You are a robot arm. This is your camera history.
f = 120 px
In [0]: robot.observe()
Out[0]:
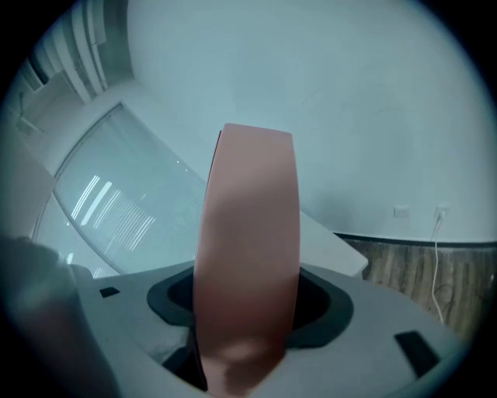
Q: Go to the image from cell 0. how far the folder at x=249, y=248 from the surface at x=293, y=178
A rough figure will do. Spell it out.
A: seven centimetres
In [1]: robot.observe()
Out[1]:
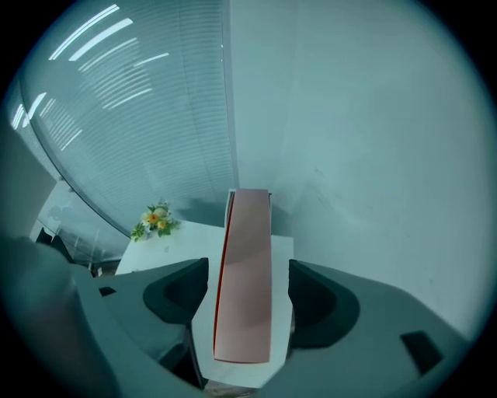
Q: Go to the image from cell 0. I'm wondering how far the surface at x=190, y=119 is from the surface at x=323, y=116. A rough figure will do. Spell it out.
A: eighty-nine centimetres
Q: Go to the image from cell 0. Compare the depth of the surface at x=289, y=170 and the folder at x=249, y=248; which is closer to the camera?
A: the folder at x=249, y=248
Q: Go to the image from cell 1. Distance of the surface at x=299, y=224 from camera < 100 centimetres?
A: yes
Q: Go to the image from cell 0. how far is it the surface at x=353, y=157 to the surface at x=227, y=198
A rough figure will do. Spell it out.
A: fifty-eight centimetres
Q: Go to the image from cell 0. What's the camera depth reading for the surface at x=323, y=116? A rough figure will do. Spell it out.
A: thirty-five centimetres
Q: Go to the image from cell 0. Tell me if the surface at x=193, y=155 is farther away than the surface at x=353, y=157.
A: yes
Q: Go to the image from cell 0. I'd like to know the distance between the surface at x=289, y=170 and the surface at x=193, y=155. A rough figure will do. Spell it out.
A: one hundred six centimetres
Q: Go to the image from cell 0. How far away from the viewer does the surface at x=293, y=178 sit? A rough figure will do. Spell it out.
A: ten centimetres
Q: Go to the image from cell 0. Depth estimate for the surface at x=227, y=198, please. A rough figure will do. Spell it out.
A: nine centimetres
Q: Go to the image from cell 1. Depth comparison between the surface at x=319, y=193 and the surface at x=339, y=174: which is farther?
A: the surface at x=319, y=193
